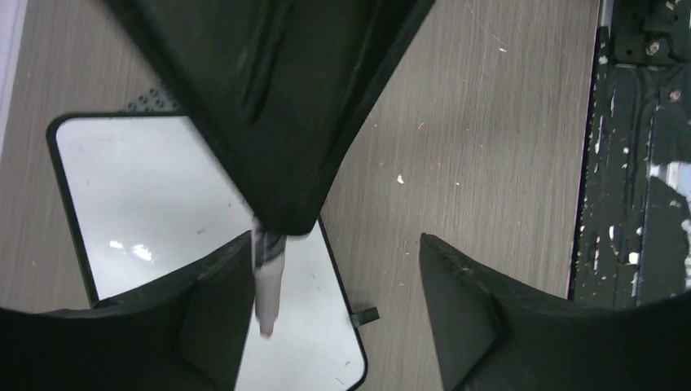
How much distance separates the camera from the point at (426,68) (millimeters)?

About 400 mm from the camera.

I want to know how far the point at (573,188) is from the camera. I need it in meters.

Close to 0.377 m.

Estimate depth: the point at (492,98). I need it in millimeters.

That's 391 mm.

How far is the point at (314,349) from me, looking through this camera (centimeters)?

32.8 cm.

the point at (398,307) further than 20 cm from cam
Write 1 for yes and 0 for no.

1

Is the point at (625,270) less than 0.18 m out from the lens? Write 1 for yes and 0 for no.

0

